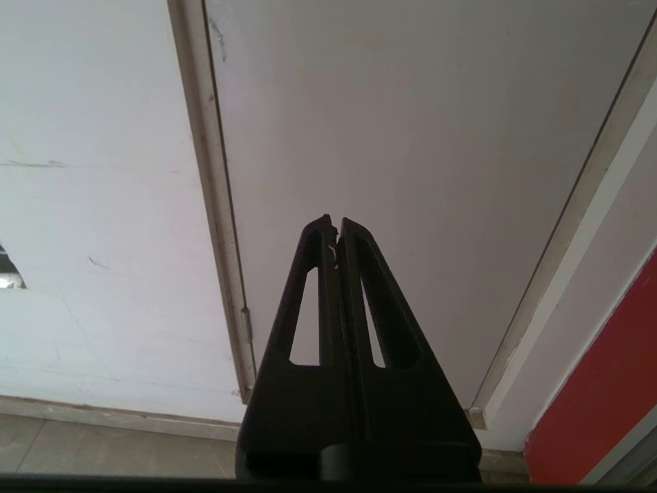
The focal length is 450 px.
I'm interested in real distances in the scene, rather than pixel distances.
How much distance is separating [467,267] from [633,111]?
0.309 metres

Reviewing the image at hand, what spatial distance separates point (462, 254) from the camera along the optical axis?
0.742 m

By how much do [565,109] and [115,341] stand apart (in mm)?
911

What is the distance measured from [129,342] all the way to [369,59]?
0.741 meters

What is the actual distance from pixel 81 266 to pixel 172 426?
55.9 centimetres

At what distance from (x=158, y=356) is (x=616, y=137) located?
0.902 m

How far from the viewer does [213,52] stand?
557 millimetres

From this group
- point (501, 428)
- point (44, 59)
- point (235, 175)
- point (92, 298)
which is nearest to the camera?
point (44, 59)

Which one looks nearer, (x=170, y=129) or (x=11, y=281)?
(x=170, y=129)

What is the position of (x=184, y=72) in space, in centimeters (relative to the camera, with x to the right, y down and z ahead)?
(-18.3, -22.0, 55.2)

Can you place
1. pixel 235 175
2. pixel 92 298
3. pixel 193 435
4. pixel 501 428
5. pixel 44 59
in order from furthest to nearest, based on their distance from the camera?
pixel 193 435 → pixel 501 428 → pixel 92 298 → pixel 235 175 → pixel 44 59

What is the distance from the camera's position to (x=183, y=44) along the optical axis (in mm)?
536

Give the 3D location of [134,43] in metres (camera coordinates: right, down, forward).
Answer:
(-0.235, -0.246, 0.523)

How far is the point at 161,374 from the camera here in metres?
0.989

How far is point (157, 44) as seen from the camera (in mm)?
524

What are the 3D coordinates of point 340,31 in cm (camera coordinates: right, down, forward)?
(1.3, -25.7, 53.4)

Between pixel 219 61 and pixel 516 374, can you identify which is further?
pixel 516 374

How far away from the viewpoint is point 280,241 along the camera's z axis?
751 millimetres

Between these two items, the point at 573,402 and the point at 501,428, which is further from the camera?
the point at 501,428

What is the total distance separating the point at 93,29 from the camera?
0.514m

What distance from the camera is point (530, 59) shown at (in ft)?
1.791

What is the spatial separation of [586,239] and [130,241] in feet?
2.341

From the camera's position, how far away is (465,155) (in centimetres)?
63.0
